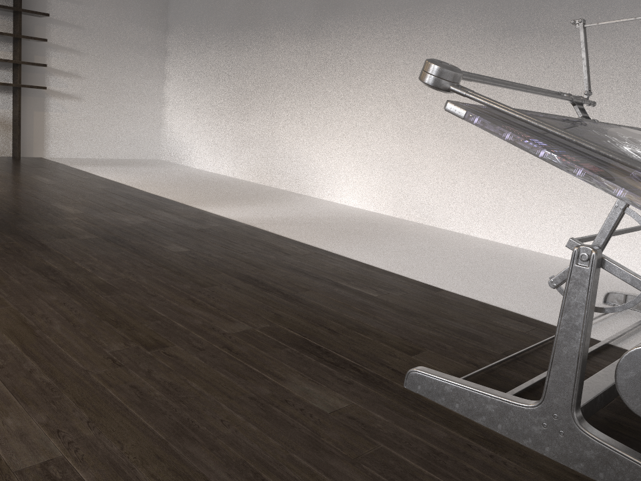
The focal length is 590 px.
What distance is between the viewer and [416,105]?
4975 millimetres

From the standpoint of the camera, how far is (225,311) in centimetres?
246

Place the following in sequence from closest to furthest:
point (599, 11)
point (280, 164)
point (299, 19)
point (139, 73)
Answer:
1. point (599, 11)
2. point (299, 19)
3. point (280, 164)
4. point (139, 73)

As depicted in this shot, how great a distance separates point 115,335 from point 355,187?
3685 millimetres

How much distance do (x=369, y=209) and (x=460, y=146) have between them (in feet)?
3.64

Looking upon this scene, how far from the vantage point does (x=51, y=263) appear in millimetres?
2896

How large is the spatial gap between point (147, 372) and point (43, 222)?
227cm

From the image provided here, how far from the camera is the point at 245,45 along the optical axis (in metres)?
6.55

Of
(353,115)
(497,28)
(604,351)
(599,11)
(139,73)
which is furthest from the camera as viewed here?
(139,73)

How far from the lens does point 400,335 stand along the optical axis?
7.83 ft

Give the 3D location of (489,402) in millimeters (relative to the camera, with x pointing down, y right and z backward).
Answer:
(465, 485, -1714)

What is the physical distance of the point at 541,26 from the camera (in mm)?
4148

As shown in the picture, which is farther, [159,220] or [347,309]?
[159,220]

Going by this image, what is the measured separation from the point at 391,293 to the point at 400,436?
135cm

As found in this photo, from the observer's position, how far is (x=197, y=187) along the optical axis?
5.83 metres

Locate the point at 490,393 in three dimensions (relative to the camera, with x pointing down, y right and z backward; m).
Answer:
(0.44, 0.49, -1.71)

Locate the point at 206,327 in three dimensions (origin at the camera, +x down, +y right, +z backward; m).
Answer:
(0.33, -0.43, -2.27)

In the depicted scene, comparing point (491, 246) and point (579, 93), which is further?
point (491, 246)

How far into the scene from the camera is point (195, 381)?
6.02 feet

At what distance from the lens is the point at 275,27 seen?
6.16 m

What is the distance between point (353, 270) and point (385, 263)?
329 millimetres

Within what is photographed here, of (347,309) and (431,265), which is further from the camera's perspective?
(431,265)

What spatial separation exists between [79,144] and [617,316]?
640cm
